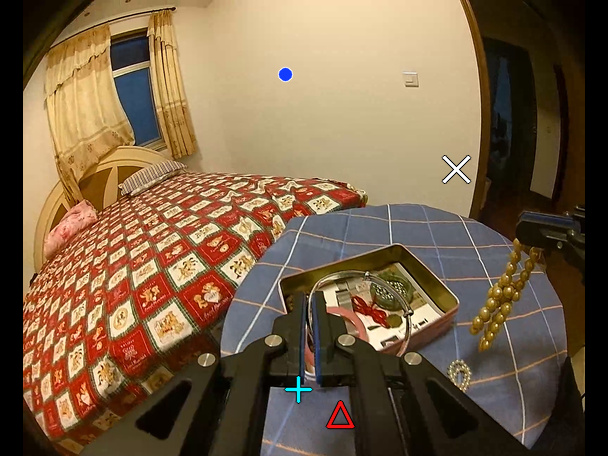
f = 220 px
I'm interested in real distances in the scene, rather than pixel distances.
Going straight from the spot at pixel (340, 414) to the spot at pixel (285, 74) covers 194cm.
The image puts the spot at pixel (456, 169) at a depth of 106cm.
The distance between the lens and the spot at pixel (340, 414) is 17cm.
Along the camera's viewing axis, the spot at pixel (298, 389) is 19cm out.
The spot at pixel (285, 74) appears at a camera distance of 135cm.
